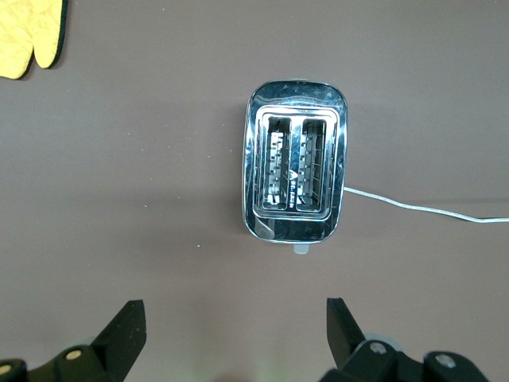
In the camera picture, the vertical way to aim at the toaster at [296, 171] is up.
Lining my fingers up with the toaster at [296, 171] takes a sideways move of 7.4 cm to the right.
The along-axis distance from the fingertips to the toaster at [296, 171] works out to 31.0 cm.
